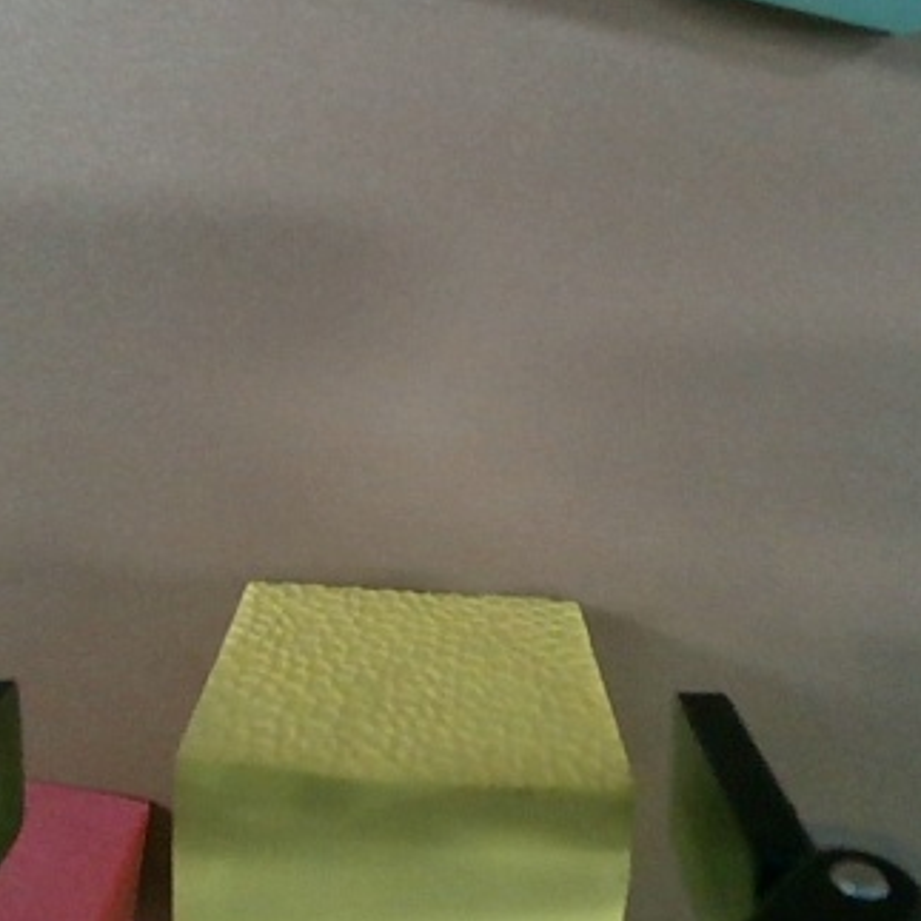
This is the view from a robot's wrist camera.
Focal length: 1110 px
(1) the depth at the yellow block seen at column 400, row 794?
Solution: around 0.136 m
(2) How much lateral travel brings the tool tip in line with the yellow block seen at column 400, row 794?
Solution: right by 0.008 m
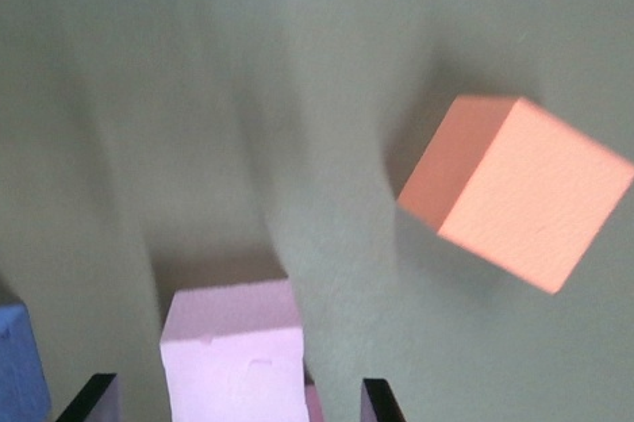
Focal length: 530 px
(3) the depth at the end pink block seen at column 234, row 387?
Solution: around 0.208 m
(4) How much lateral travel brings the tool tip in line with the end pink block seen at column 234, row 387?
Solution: left by 0.005 m
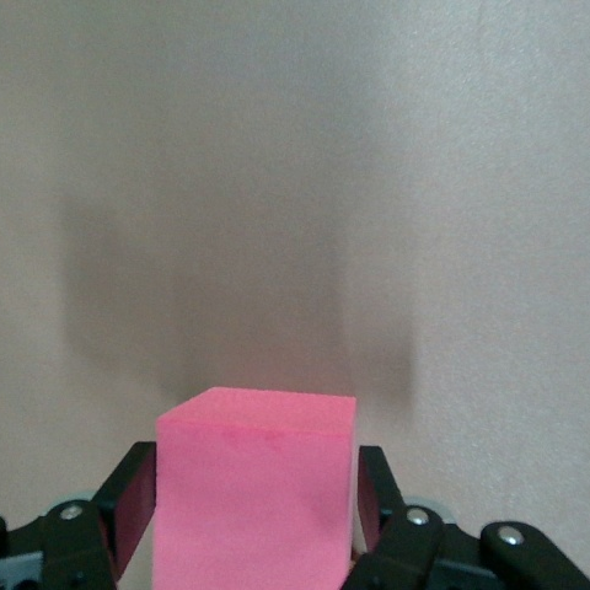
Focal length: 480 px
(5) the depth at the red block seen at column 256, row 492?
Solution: around 0.143 m
